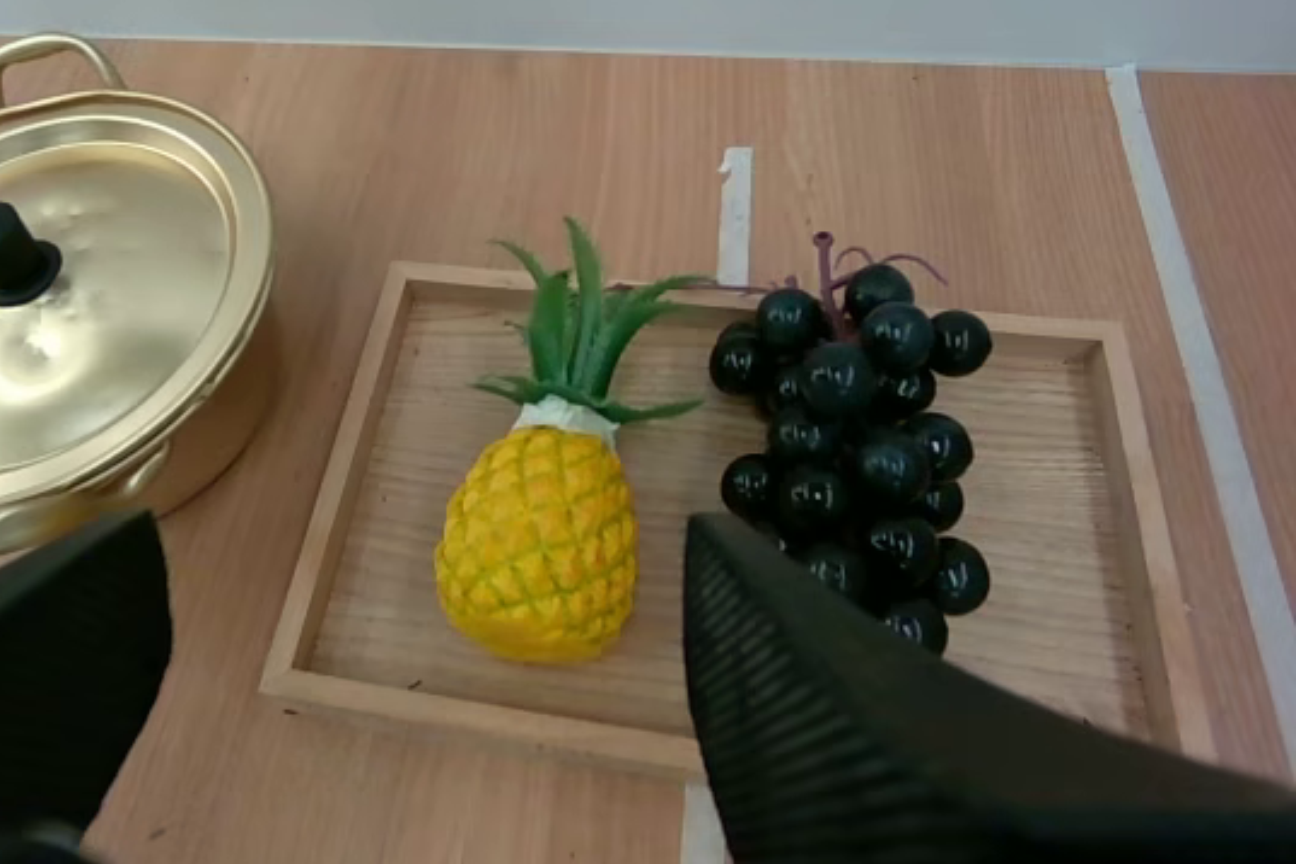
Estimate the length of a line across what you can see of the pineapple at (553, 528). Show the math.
Actual span ≈ 11.3 cm
Edge pixels: (525, 659), (606, 292)
Span in the image = √((606 - 525)² + (659 - 292)²) = 376 px
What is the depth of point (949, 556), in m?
0.254
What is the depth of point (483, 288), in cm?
35.0
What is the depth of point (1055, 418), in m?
0.313
